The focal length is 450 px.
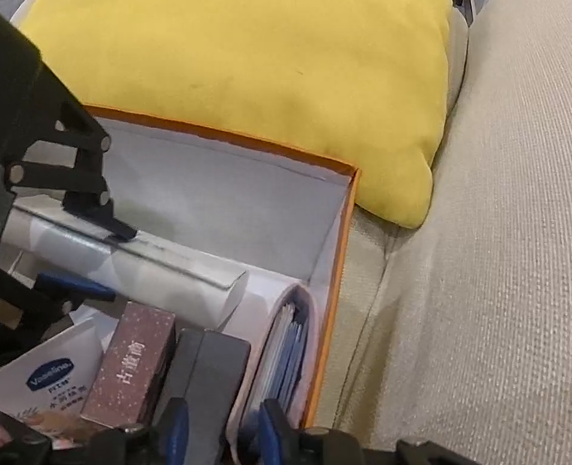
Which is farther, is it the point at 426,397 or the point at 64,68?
the point at 64,68

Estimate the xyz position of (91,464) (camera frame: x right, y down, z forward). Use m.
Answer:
(-0.035, 0.042, 0.068)

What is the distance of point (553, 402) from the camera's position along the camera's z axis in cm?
12.6

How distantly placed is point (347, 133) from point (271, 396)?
211 mm

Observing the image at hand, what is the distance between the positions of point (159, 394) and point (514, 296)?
0.158 metres

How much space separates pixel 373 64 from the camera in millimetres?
321

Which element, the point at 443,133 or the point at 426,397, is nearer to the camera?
the point at 426,397

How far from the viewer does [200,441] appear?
0.531ft

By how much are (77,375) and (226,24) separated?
0.283 m

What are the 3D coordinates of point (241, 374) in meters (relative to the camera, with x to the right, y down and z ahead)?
(-0.018, 0.060, 0.184)

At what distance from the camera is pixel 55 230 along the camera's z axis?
22.6 centimetres

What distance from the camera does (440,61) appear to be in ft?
1.098

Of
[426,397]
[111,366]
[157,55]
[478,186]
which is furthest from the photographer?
[157,55]

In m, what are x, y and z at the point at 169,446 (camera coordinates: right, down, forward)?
(-0.025, 0.047, 0.088)

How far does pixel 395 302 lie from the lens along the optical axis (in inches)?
11.15

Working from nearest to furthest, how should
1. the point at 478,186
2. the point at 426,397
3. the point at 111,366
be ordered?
the point at 111,366
the point at 426,397
the point at 478,186

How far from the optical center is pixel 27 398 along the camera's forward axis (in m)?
0.146

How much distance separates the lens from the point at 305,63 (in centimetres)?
32.1

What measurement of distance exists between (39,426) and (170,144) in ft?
0.514

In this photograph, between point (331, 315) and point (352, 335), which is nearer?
point (331, 315)

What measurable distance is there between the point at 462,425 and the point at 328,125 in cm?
22.2

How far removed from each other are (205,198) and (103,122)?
7.6 cm

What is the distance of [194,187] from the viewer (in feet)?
0.855
